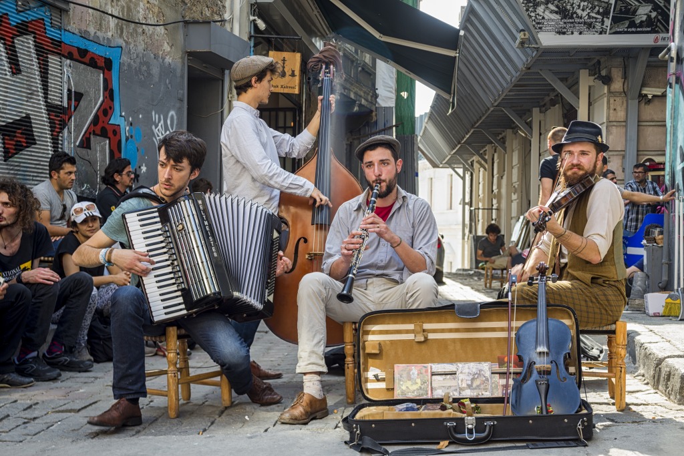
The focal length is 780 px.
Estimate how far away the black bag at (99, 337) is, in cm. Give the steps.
Opposite edges: (97, 310), (101, 363)
True size ~ 40.3 cm
Size in pixels = sqrt((101 - 97)**2 + (363 - 310)**2) = 53 px
Depth = focal length * true size / size in pixels = 780 * 40.3 / 53 = 593.1 cm
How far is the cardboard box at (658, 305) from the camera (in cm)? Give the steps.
Opposite edges: (644, 294), (668, 294)
True size ~ 22.2 cm
Size in pixels = 668 - 644 = 24 px
Depth = focal length * true size / size in pixels = 780 * 22.2 / 24 = 721.5 cm
